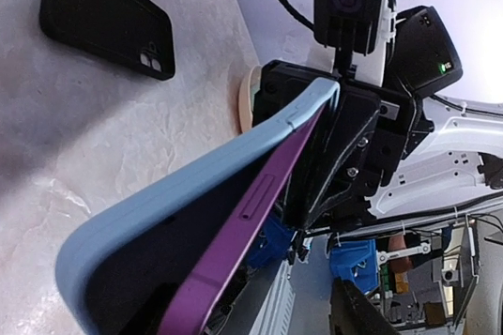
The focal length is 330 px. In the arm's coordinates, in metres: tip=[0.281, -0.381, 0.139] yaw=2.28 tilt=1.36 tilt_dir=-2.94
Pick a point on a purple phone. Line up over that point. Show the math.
Purple phone: at (232, 254)
Going straight down, the gripper lands at: (33, 285)
Error right in the image ~ -0.035 m (measured parallel to the ground, though from here the point appears right of the landing spot)
Error up in the image ~ 0.007 m
Image right, in the arm's axes = (cos(yaw), sin(yaw)) = (cos(2.28), sin(2.28)) = (-0.651, 0.759)
Image up, in the arm's axes = (-sin(yaw), cos(yaw)) = (-0.759, -0.651)
Move = error right * image right + error up * image up = -0.035 * (-0.651, 0.759) + 0.007 * (-0.759, -0.651) = (0.017, -0.031) m
Target = tip + move = (0.281, -0.381) + (0.017, -0.031) = (0.298, -0.412) m
Distance to move = sqrt(0.017**2 + (-0.031)**2) = 0.035 m
Lined up before moving (within 0.02 m)? 0.035 >= 0.02, so no
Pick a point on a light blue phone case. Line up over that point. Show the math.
Light blue phone case: at (147, 217)
Going straight down, the gripper lands at: (33, 285)
Error right in the image ~ -0.048 m (measured parallel to the ground, though from here the point appears right of the landing spot)
Error up in the image ~ 0.013 m
Image right, in the arm's axes = (cos(yaw), sin(yaw)) = (cos(2.28), sin(2.28)) = (-0.651, 0.759)
Image up, in the arm's axes = (-sin(yaw), cos(yaw)) = (-0.759, -0.651)
Move = error right * image right + error up * image up = -0.048 * (-0.651, 0.759) + 0.013 * (-0.759, -0.651) = (0.021, -0.045) m
Target = tip + move = (0.281, -0.381) + (0.021, -0.045) = (0.302, -0.426) m
Distance to move = sqrt(0.021**2 + (-0.045)**2) = 0.050 m
Lined up before moving (within 0.02 m)? 0.050 >= 0.02, so no
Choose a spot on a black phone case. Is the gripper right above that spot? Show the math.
Black phone case: at (105, 15)
Going straight down, the gripper lands at: (33, 285)
Error right in the image ~ -0.011 m (measured parallel to the ground, though from here the point appears right of the landing spot)
Error up in the image ~ 0.202 m
Image right, in the arm's axes = (cos(yaw), sin(yaw)) = (cos(2.28), sin(2.28)) = (-0.651, 0.759)
Image up, in the arm's axes = (-sin(yaw), cos(yaw)) = (-0.759, -0.651)
Move = error right * image right + error up * image up = -0.011 * (-0.651, 0.759) + 0.202 * (-0.759, -0.651) = (-0.146, -0.140) m
Target = tip + move = (0.281, -0.381) + (-0.146, -0.140) = (0.135, -0.521) m
Distance to move = sqrt((-0.146)**2 + (-0.140)**2) = 0.202 m
Lined up (within 0.02 m)? 0.202 >= 0.02, so no
